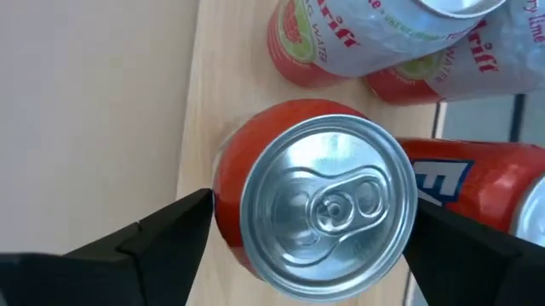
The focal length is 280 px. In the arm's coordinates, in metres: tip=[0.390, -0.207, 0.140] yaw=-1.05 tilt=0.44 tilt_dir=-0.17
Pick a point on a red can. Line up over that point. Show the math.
Red can: pixel (328, 204)
Going straight down, the gripper lands at: (302, 200)
Gap right in the image ≈ -0.005 m (measured in the arm's xy plane; from this camera angle, the point appears right of the landing spot)
Gap up in the image ≈ 0.006 m
Image right, in the arm's axes = (cos(yaw), sin(yaw)) = (cos(-1.05), sin(-1.05)) = (0.498, -0.867)
Image up, in the arm's axes = (-sin(yaw), cos(yaw)) = (0.867, 0.498)
Move = gap right * image right + gap up * image up = -0.005 * (0.498, -0.867) + 0.006 * (0.867, 0.498) = (0.003, 0.007) m
Goal = tip + move = (0.390, -0.207) + (0.003, 0.007) = (0.393, -0.200) m
Distance to move = sqrt(0.003^2 + 0.007^2) = 0.008 m
Lined up before the move (within 0.02 m)? 0.008 < 0.02, so yes
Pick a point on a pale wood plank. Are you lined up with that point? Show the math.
Pale wood plank: pixel (204, 85)
Going straight down, the gripper lands at: (302, 200)
Gap right in the image ≈ -0.034 m
Gap up in the image ≈ 0.063 m
Image right, in the arm's axes = (cos(yaw), sin(yaw)) = (cos(-1.05), sin(-1.05)) = (0.498, -0.867)
Image up, in the arm's axes = (-sin(yaw), cos(yaw)) = (0.867, 0.498)
Move = gap right * image right + gap up * image up = -0.034 * (0.498, -0.867) + 0.063 * (0.867, 0.498) = (0.038, 0.061) m
Goal = tip + move = (0.390, -0.207) + (0.038, 0.061) = (0.428, -0.146) m
Distance to move = sqrt(0.038^2 + 0.061^2) = 0.072 m
Lined up (within 0.02 m)? 0.072 >= 0.02, so no
